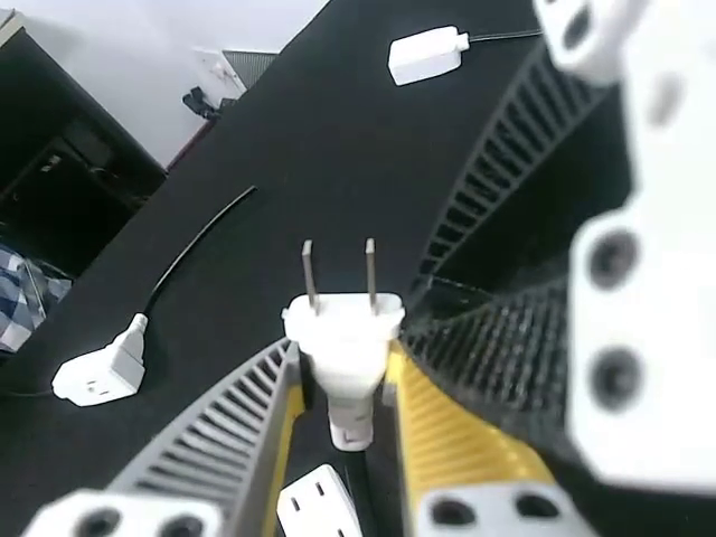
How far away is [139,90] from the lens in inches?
61.68

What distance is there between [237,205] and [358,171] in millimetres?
96

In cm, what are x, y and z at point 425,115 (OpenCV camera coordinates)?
(5.4, -10.0, 34.7)

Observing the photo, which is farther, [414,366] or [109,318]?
[109,318]

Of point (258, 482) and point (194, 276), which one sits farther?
point (194, 276)

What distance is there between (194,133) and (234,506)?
1784 millimetres

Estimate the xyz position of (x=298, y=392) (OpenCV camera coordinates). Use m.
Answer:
(-0.011, 0.029, 0.114)

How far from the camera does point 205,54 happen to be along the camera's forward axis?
1450 millimetres

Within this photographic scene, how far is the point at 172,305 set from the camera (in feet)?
1.127

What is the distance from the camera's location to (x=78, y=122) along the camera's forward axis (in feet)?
4.855

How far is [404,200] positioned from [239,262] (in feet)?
0.383

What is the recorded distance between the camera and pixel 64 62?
1.433m

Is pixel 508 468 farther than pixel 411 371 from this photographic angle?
No

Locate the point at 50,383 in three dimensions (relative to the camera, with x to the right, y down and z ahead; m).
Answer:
(-0.203, 0.083, 0.351)

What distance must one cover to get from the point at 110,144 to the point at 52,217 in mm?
280

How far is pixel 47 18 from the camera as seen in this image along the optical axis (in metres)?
1.347

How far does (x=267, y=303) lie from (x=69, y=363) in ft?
0.435

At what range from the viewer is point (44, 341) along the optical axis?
1.238 ft

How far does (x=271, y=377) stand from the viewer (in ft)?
0.356

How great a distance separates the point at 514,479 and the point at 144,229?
37.8 cm

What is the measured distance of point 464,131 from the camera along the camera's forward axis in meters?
0.326

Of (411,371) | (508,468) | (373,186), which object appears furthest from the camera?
(373,186)

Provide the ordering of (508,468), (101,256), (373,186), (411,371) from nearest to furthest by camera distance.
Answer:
(508,468) < (411,371) < (373,186) < (101,256)
